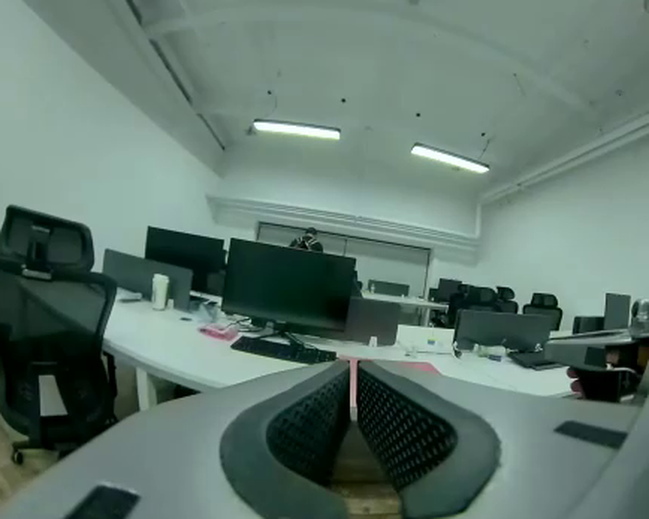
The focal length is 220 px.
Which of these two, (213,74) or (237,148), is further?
(237,148)

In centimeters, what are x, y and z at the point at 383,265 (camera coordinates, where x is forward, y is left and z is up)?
(439.3, -117.1, -12.4)

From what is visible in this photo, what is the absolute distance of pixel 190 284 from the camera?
1.224 m

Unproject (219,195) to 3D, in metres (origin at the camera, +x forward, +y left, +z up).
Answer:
(3.829, 1.896, 1.126)

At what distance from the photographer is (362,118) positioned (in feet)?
9.644

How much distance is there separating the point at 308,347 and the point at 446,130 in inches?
136.27

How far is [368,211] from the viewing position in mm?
4114

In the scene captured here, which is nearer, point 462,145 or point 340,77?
point 340,77

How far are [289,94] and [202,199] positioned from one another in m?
2.304

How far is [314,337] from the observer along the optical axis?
3.987 ft

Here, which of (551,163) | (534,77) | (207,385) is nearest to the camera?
(207,385)

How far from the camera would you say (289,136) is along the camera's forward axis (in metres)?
3.844

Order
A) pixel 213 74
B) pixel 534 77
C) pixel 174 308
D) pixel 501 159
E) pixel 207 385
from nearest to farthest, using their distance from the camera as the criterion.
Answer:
pixel 207 385 < pixel 174 308 < pixel 534 77 < pixel 213 74 < pixel 501 159

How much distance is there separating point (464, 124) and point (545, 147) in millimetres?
1395

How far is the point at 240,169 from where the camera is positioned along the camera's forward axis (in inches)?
166.96

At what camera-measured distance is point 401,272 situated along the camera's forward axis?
14.380ft

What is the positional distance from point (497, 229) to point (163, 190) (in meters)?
5.506

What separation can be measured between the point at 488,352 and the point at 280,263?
4.017 feet

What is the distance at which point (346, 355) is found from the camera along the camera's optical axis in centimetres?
101.2

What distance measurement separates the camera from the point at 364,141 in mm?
3539

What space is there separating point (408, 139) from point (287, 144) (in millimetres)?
2270

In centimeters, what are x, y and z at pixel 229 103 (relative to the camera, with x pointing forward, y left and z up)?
(297.4, 151.7, 235.5)
